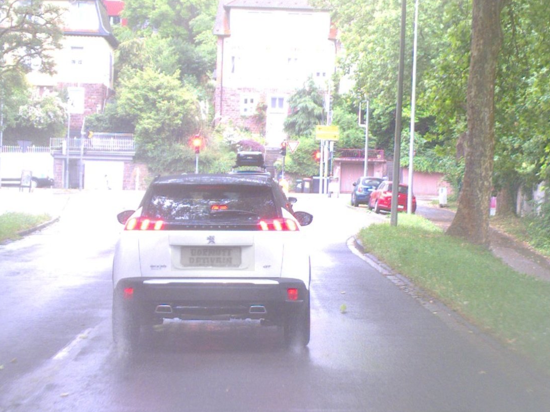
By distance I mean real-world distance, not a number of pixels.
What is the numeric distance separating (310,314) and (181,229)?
1305 millimetres

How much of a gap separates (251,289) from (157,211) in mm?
1017

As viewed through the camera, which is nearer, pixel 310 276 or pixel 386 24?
pixel 310 276

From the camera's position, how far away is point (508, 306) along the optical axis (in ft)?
61.9

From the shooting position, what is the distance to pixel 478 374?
13678mm

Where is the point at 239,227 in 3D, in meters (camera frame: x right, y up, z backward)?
(-0.30, -0.18, -14.57)

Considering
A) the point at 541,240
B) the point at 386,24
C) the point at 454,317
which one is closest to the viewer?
the point at 454,317

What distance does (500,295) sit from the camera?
2058 cm

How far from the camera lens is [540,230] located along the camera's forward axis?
2647 inches

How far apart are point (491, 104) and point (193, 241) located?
23638 mm

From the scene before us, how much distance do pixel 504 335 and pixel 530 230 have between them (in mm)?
51047

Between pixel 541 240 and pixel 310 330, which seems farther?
pixel 541 240

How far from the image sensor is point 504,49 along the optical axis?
3736 centimetres

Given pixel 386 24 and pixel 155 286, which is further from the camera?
pixel 386 24

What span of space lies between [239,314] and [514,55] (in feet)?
90.9

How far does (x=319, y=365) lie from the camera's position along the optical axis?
1448 cm

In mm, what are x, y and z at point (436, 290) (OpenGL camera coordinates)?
(2140, -1117, -22936)

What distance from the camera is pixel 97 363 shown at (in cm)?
1423

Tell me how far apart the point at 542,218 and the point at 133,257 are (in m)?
52.2

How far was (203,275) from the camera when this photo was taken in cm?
1452

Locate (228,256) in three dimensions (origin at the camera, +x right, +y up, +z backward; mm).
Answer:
(-389, -422, -14477)

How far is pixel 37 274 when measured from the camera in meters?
14.4

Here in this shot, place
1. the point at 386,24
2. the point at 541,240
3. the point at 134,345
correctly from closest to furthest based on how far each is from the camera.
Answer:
the point at 134,345
the point at 541,240
the point at 386,24
